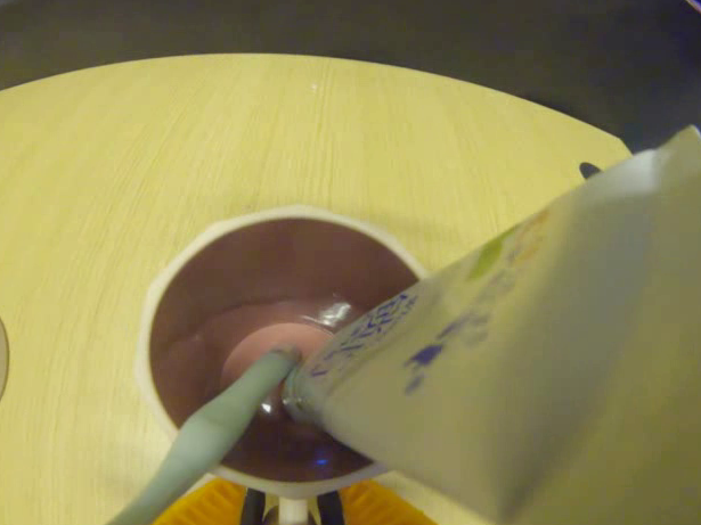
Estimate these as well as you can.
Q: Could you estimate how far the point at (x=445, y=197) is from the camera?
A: 265 mm
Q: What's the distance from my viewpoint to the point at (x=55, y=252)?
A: 191 mm
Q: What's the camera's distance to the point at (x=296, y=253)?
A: 128 mm
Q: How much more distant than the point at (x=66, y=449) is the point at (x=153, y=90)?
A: 166 mm
